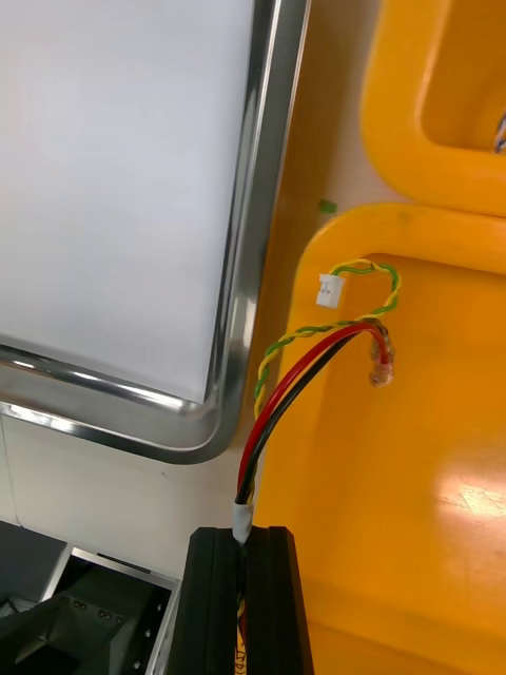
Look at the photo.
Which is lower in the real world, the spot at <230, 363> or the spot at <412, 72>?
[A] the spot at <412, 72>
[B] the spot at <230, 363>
B
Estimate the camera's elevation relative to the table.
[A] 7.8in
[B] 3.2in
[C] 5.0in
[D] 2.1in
A
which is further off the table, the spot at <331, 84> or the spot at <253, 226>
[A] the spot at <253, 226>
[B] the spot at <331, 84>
A
